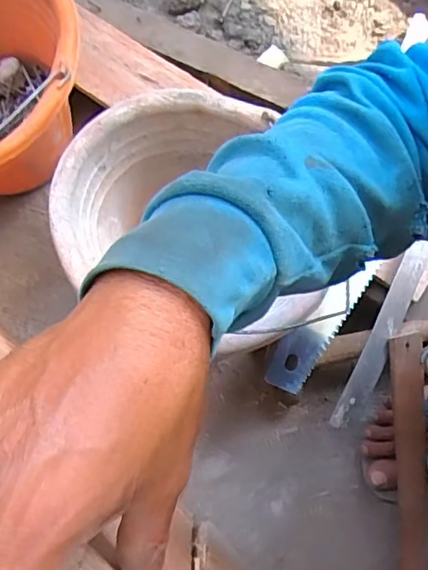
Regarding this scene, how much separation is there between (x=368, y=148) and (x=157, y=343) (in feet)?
0.524

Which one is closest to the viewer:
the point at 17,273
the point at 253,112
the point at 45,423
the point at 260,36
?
the point at 45,423

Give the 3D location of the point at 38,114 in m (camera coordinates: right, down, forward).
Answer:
(-0.162, -0.156, 0.525)

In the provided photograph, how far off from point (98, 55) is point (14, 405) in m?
0.597

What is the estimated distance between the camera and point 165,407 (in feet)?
0.600

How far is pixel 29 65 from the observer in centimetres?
68.4

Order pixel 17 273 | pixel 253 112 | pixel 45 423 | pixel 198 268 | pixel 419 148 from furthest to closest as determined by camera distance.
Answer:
pixel 17 273 > pixel 253 112 > pixel 419 148 > pixel 198 268 > pixel 45 423

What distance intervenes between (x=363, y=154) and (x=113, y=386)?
17.6cm

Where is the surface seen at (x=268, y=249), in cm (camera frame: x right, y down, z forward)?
(2.3, -1.3, 22.4)

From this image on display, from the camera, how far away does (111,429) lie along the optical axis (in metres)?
0.174

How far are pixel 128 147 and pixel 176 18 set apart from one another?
0.932 feet

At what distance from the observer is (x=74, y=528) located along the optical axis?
0.165 metres

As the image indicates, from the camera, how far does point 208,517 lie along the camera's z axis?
0.575 meters

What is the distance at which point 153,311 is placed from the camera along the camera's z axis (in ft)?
0.625

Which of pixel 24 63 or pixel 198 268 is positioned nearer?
pixel 198 268

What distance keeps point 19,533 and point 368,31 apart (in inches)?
30.26

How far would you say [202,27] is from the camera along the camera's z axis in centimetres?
74.8

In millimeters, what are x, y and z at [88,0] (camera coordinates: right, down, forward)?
(-157, -358, 725)

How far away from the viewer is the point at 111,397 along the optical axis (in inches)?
7.01

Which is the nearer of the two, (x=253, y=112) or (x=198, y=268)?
(x=198, y=268)

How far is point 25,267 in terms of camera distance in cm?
65.9

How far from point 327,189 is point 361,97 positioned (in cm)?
6.2

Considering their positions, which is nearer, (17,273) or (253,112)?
(253,112)
